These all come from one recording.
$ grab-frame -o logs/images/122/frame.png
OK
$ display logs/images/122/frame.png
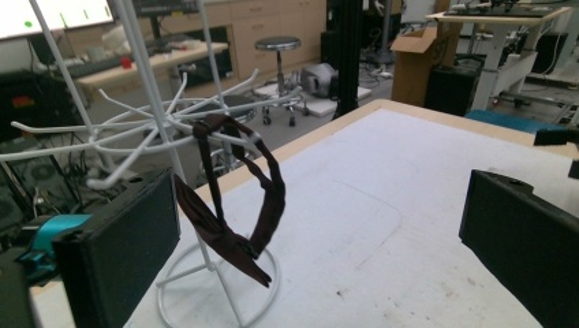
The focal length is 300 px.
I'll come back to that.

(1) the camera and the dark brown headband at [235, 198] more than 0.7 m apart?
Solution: No
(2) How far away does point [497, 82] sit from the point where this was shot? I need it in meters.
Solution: 1.97 m
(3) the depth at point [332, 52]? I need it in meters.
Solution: 3.29 m
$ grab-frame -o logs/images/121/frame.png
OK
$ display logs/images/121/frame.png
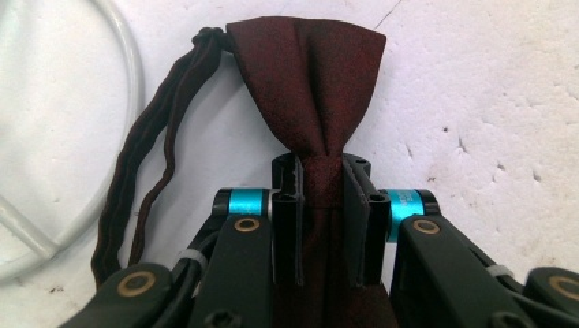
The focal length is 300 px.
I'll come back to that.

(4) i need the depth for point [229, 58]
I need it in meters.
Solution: 0.12 m
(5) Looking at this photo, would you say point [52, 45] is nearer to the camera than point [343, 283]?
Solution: No
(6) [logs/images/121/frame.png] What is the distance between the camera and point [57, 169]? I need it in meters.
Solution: 0.11 m
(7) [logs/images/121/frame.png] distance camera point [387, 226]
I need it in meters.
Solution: 0.07 m
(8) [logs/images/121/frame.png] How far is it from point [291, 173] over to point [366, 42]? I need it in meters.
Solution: 0.05 m
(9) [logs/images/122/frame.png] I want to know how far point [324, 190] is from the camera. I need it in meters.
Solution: 0.48 m
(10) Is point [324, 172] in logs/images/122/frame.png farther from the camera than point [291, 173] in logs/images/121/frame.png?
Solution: Yes
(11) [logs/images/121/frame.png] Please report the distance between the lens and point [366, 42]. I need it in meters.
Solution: 0.09 m
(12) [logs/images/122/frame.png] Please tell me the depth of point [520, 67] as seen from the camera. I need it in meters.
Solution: 2.25 m
